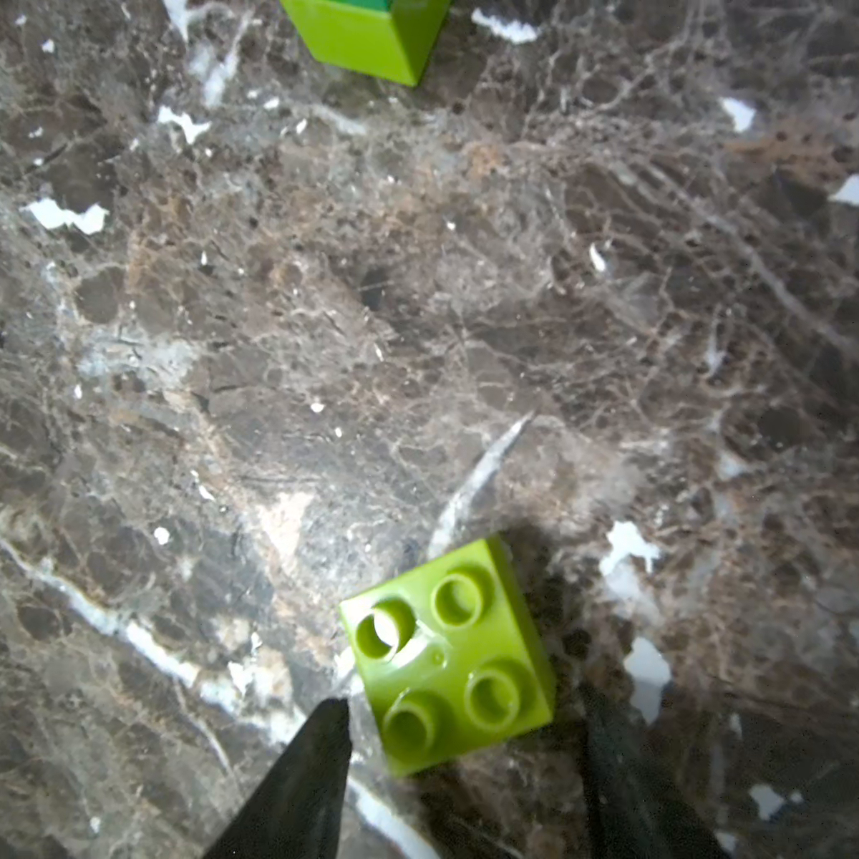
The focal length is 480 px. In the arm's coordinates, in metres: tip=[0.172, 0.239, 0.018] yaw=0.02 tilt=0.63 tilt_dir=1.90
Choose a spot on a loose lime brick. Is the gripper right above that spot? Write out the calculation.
Loose lime brick: at (444, 656)
Spot straight below the gripper: (464, 716)
Offset right in the picture ≈ -0.002 m
Offset up in the picture ≈ 0.013 m
Picture right, in the arm's axes = (cos(yaw), sin(yaw)) = (cos(0.02), sin(0.02)) = (1.000, 0.020)
Picture up, in the arm's axes = (-sin(yaw), cos(yaw)) = (-0.020, 1.000)
Move = offset right × picture right + offset up × picture up = -0.002 × (1.000, 0.020) + 0.013 × (-0.020, 1.000) = (-0.002, 0.013) m
Goal = tip + move = (0.172, 0.239) + (-0.002, 0.013) = (0.170, 0.252) m
Length of the move = √((-0.002)² + 0.013²) = 0.013 m
Lined up (within 0.02 m)? 0.013 < 0.02, so yes
